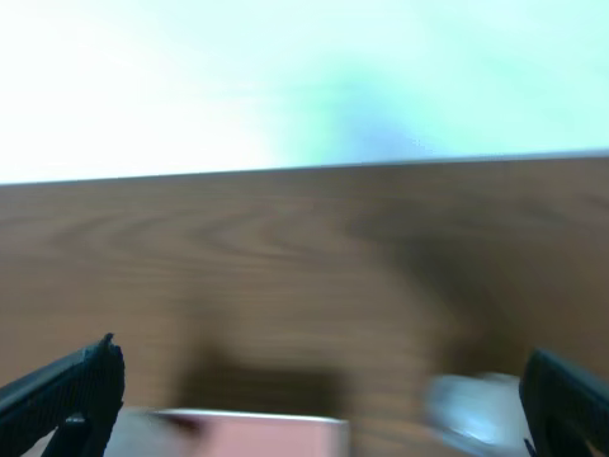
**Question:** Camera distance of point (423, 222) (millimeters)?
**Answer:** around 516 mm

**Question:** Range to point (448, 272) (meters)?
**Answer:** around 0.479 m

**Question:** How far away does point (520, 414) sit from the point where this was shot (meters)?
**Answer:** around 0.298 m

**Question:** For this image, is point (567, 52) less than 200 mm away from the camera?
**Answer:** no

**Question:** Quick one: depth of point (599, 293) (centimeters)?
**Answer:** around 44.4 cm

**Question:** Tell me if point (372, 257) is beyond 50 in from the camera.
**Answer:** no

